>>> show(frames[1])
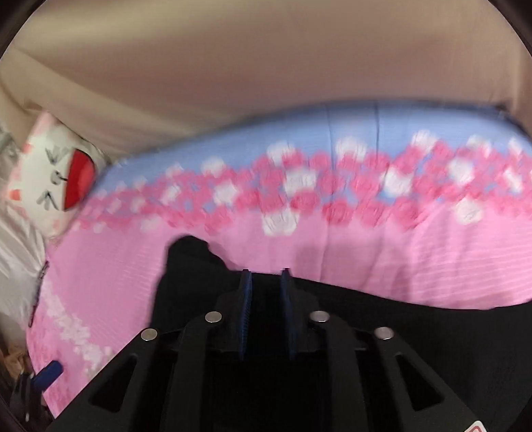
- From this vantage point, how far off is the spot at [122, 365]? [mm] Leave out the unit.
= 42
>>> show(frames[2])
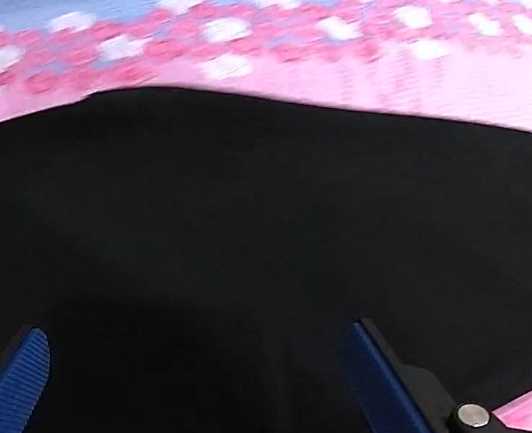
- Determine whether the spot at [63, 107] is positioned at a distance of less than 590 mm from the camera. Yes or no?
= yes
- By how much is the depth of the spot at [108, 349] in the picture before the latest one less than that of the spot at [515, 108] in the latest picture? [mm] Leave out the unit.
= 208
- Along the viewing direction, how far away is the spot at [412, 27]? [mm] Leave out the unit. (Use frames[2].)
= 389
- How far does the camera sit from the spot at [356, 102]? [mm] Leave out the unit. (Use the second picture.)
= 313
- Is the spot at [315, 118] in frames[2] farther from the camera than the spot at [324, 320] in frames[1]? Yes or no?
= yes
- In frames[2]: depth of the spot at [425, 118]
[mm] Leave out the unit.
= 291
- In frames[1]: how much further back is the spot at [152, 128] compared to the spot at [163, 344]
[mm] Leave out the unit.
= 257
